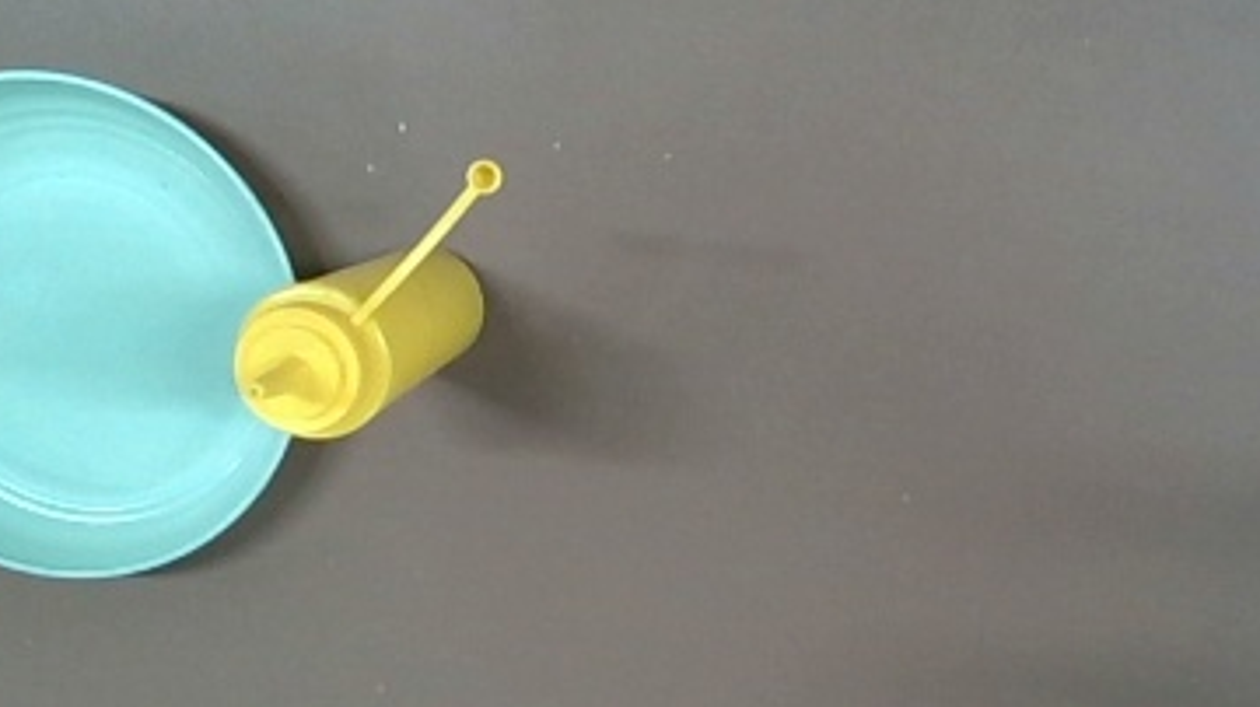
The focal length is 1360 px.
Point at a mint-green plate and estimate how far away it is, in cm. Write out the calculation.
Pixel: (36, 264)
Edge pixels: (37, 571), (48, 75)
Apparent size = √((48 - 37)² + (571 - 75)²) = 496 px
Actual size ≈ 19.5 cm
Distance = focal length · actual size / apparent size = 1360 · 19.5 / 496 = 53.5 cm
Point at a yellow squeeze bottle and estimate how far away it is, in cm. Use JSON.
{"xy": [337, 344], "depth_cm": 39.4}
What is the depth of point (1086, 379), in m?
0.54
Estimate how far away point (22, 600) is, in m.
0.57
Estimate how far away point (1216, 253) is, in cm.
52.6
